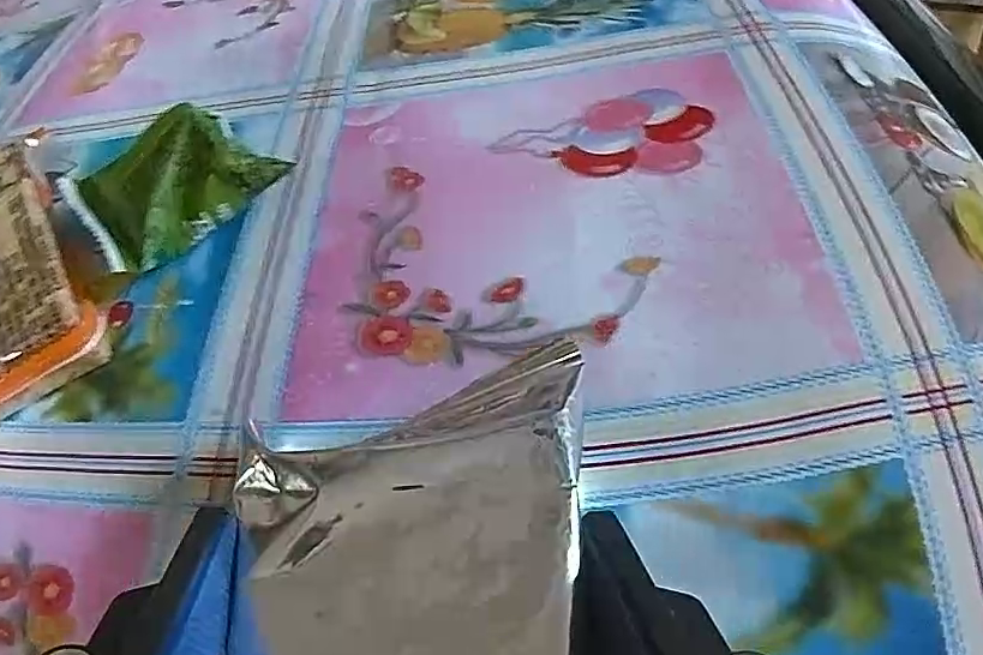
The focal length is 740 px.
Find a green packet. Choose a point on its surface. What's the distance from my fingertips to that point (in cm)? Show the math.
Where the fingertips would meet: pixel (406, 534), depth ~ 12.9 cm
Green packet: pixel (187, 176), depth ~ 18.7 cm
Ahead = object depth - fingertip depth = 18.7 - 12.9 = 5.8 cm
Right of the fingertips ~ -5.7 cm
Down from the fingertips ~ -7.7 cm
Distance = sqrt(ahead**2 + right**2 + down**2) = sqrt(5.8**2 + (-5.7)**2 + (-7.7)**2) = 11.2 cm
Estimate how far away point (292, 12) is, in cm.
29.9
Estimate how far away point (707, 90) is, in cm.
20.0
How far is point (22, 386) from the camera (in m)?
0.163
